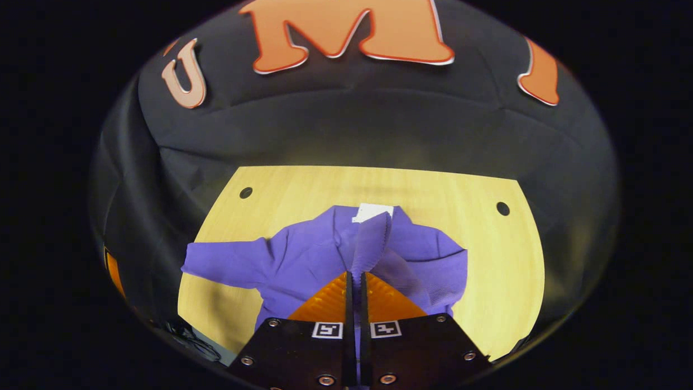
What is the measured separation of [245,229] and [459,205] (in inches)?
24.27

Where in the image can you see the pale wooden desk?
(493,261)

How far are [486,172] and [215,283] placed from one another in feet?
2.916

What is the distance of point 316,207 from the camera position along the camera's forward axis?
0.486 meters

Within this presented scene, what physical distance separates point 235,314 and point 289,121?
55.6 cm

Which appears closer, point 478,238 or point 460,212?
point 478,238

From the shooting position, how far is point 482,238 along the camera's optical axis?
13.78 inches

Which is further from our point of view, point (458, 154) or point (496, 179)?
point (496, 179)

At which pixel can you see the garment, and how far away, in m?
(315, 255), 0.373 m

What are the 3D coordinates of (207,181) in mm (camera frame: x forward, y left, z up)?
(686, 682, 81)

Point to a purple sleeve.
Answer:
(371, 244)

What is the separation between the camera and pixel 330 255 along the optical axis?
1.202ft

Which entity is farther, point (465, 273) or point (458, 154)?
point (458, 154)

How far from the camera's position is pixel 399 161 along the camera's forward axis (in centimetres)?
49.9

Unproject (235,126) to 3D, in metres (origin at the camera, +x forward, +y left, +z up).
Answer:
(0.408, 0.316, 0.223)

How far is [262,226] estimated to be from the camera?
45.9 centimetres

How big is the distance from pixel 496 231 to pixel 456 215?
0.452ft

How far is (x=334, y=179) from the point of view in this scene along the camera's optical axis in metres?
0.554

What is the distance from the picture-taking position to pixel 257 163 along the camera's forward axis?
2.005ft

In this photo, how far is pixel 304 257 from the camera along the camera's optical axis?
37.5cm
